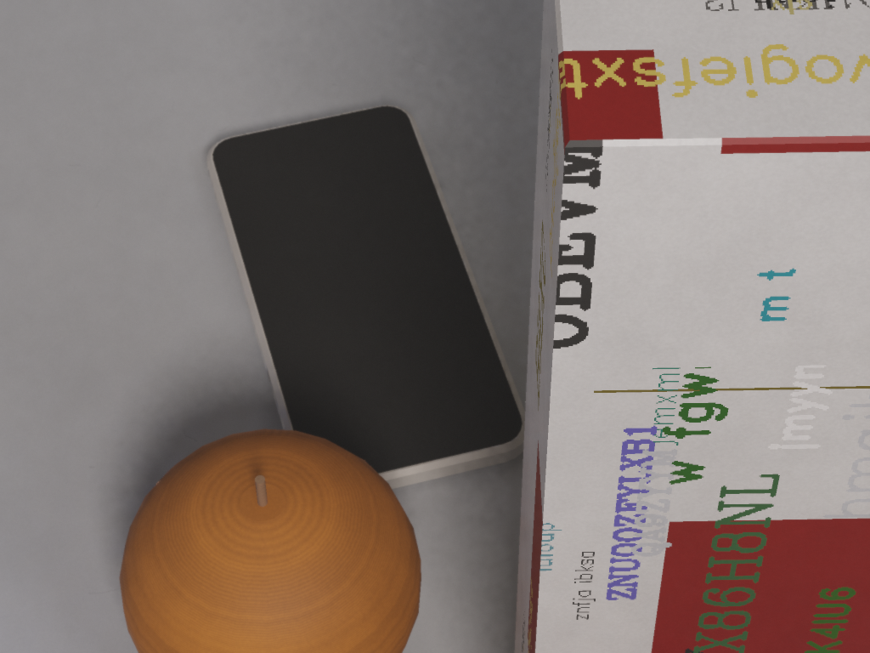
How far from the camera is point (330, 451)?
58.6 cm

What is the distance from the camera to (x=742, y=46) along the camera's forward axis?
1.244 feet

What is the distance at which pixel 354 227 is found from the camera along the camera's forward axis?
2.320 ft

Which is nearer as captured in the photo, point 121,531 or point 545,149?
point 545,149

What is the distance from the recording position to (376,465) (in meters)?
0.652

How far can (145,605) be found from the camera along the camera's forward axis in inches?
22.48

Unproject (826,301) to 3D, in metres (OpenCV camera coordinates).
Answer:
(0.069, -0.004, 0.399)

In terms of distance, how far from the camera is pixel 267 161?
0.724 m

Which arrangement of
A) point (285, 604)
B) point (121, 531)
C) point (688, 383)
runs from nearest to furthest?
1. point (688, 383)
2. point (285, 604)
3. point (121, 531)

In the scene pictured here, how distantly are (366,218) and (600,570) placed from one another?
26.1cm

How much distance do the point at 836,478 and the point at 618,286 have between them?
7.6 cm

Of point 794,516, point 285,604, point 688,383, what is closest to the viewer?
point 688,383

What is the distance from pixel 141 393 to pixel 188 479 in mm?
105

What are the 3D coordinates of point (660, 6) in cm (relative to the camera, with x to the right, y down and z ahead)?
(3.8, -5.4, 38.5)

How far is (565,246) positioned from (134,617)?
233 millimetres

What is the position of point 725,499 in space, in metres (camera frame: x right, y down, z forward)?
(0.057, 0.034, 0.448)

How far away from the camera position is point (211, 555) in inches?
22.11

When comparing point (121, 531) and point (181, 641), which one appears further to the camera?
point (121, 531)

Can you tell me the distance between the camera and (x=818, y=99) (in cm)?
37.2

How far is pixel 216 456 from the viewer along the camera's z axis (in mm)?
582

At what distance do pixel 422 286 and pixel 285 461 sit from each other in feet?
0.422

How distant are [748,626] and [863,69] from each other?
0.506 ft
